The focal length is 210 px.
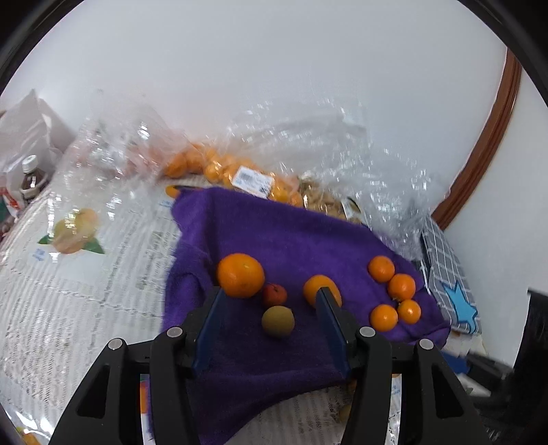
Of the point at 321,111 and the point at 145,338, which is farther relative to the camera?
the point at 321,111

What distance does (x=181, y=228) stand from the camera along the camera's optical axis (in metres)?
0.212

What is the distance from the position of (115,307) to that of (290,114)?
1.256 feet

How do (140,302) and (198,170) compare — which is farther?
(198,170)

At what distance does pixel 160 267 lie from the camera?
0.569 feet

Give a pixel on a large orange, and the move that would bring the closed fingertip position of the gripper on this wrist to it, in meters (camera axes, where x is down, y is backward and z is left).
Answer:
(240, 275), offset (-0.005, -0.035, 0.024)

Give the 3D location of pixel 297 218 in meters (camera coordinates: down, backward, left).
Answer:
(-0.026, -0.281, -0.035)

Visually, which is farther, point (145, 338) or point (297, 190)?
point (297, 190)

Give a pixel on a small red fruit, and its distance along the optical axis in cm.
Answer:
(275, 294), 17.6 cm

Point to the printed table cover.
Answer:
[85,291]

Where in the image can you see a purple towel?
(290, 239)

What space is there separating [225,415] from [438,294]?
0.410m

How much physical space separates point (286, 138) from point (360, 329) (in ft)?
1.134

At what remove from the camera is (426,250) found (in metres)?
0.356

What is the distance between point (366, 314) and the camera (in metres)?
0.220

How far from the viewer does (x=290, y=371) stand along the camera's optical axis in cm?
11.5

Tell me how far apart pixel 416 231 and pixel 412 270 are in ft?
0.317

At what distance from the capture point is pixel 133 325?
0.406 ft

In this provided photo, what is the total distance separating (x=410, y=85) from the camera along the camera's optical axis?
0.986 feet

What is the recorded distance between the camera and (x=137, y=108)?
19.3 cm

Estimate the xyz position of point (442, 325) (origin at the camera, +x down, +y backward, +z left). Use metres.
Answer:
(0.125, -0.207, -0.245)
